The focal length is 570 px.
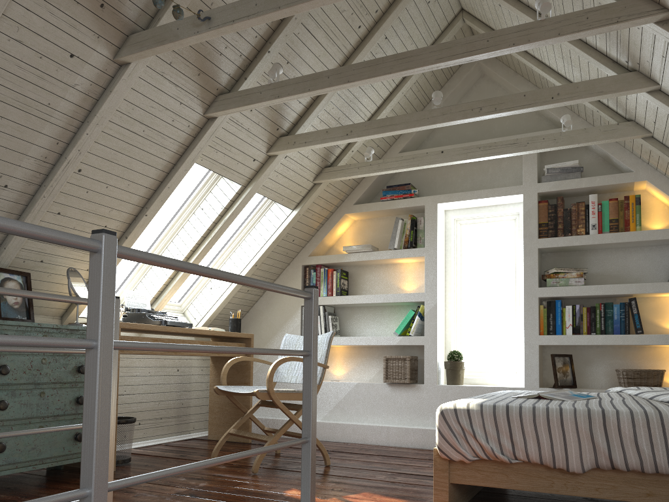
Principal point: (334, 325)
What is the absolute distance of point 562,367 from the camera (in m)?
3.76

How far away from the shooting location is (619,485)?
1.98 metres

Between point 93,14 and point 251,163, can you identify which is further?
point 251,163

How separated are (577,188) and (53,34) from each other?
10.3ft

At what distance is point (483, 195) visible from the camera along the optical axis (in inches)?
160

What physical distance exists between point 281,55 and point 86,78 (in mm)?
1044

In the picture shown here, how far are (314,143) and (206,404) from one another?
231 cm

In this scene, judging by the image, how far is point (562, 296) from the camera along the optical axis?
12.4ft

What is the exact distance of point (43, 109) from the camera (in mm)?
2420

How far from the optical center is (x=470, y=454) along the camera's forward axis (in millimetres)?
2154

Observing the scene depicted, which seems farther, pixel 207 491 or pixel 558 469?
pixel 207 491

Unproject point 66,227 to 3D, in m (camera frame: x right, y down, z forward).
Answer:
(-1.38, -0.50, 2.96)

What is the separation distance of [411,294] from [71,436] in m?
2.47

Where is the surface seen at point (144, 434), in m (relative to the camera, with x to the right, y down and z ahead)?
(-1.33, 0.76, 4.02)

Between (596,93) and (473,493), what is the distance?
6.42 feet

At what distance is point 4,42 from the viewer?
214 cm

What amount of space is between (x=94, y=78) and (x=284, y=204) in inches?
68.6

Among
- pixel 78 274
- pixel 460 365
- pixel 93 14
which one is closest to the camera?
pixel 93 14

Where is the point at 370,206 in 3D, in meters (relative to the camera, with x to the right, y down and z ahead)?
(0.28, -0.92, 4.44)

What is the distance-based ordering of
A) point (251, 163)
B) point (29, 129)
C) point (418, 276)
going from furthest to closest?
point (418, 276) > point (251, 163) > point (29, 129)

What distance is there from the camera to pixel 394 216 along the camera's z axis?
4.57 m

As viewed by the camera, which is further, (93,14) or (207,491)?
(207,491)

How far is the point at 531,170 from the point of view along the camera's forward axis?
12.9ft
